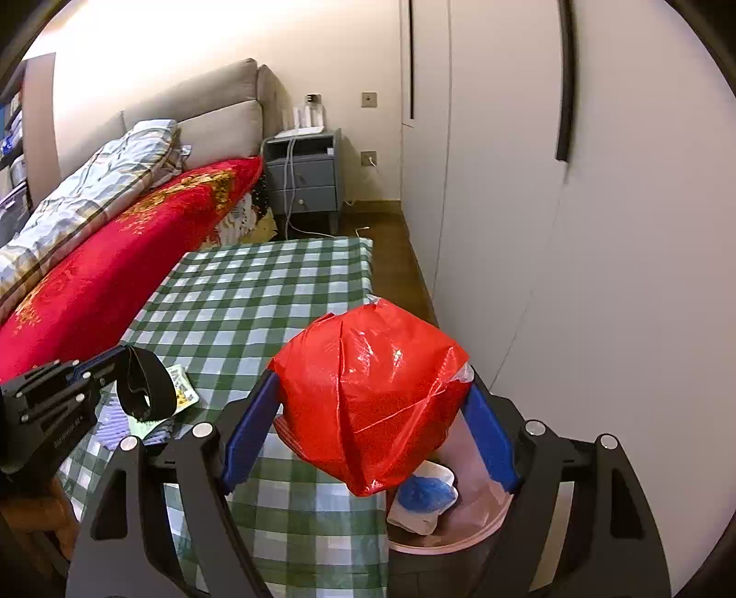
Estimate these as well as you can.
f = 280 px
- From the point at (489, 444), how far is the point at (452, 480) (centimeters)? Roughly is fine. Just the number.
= 43
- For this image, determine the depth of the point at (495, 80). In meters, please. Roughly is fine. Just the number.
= 0.29
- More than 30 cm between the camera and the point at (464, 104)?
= Yes.
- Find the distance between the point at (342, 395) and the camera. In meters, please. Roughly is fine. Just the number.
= 0.10
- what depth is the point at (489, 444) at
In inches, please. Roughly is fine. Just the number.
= 3
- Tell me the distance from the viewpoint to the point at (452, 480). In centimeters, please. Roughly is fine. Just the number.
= 40
